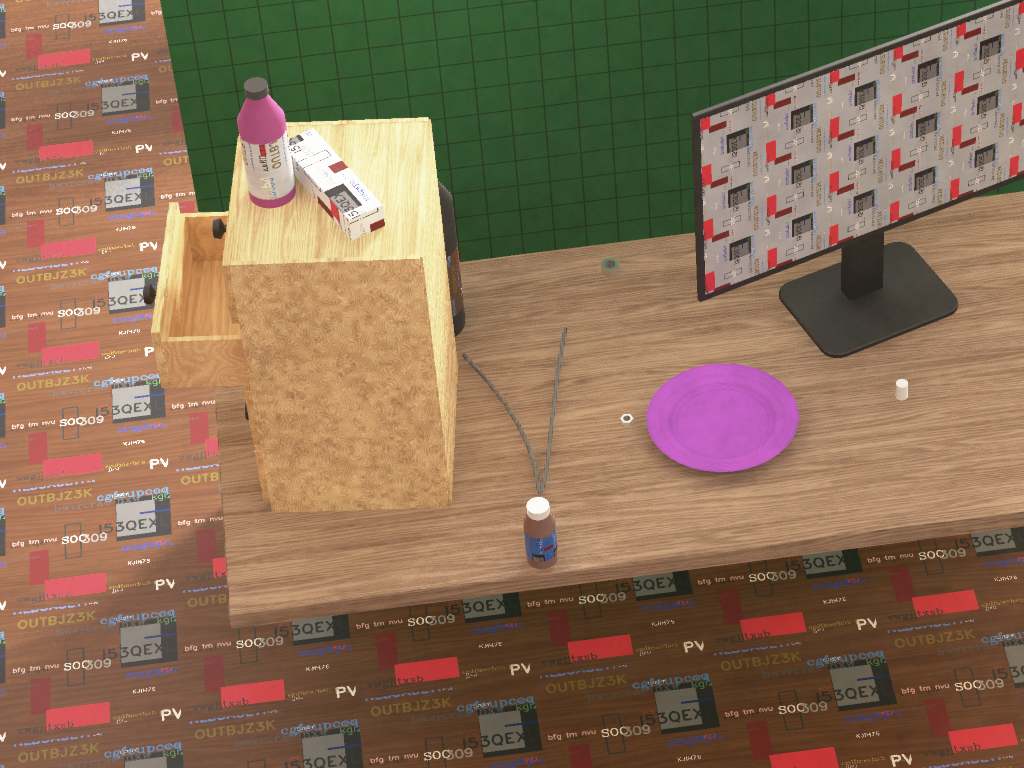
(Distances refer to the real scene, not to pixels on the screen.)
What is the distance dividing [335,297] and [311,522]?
0.408m

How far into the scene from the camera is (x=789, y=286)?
4640 mm

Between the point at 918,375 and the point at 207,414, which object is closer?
the point at 918,375

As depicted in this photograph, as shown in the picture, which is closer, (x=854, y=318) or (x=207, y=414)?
(x=854, y=318)

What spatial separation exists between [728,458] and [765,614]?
0.773 meters

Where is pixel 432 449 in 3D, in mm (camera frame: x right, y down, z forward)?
(-107, 88, 4307)

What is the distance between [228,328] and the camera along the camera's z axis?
14.181 ft

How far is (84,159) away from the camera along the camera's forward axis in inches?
237.50

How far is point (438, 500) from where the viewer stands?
437.8 centimetres

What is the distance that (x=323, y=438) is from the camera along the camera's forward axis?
4297mm

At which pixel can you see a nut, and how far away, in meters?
[610, 263], 4.704 meters

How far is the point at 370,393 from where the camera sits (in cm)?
423.5

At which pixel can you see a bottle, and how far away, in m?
(540, 534), 4.247 m

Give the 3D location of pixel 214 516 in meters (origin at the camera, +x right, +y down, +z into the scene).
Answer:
(-0.497, 0.221, 5.356)

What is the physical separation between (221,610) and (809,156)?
1.391 metres

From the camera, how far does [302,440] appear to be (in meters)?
4.300

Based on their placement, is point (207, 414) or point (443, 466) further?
point (207, 414)

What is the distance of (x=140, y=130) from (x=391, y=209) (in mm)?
2042

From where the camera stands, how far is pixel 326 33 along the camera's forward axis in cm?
471.9
